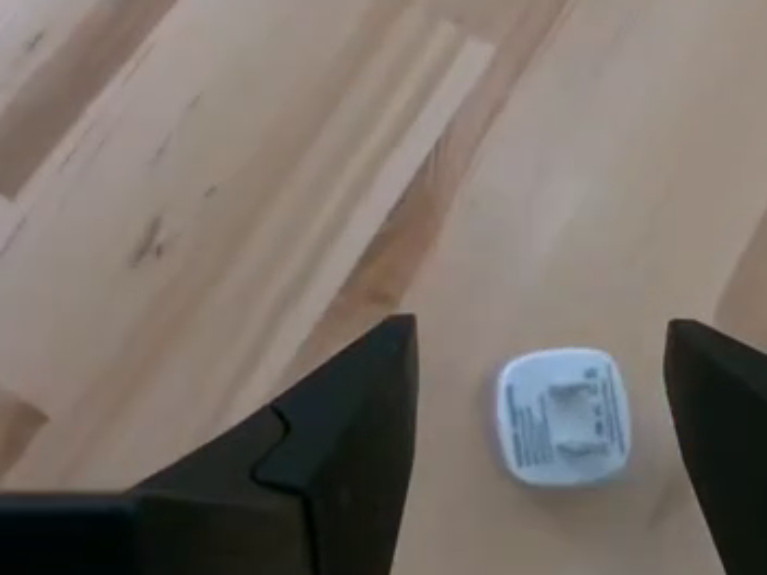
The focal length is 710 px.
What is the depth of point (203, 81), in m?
0.199
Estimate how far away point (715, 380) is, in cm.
8.5
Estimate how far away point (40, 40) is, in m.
0.195
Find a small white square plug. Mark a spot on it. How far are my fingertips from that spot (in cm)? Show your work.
Where the fingertips would meet: pixel (540, 355), depth: about 11.0 cm
Small white square plug: pixel (561, 419), depth: about 15.5 cm
Forward = object depth - fingertip depth = 15.5 - 11.0 = 4.5 cm
Right of the fingertips: about 0.9 cm
Down from the fingertips: about 2.2 cm
Distance = sqrt(forward^2 + right^2 + down^2) = sqrt(4.5^2 + 0.9^2 + 2.2^2) = 5.1 cm
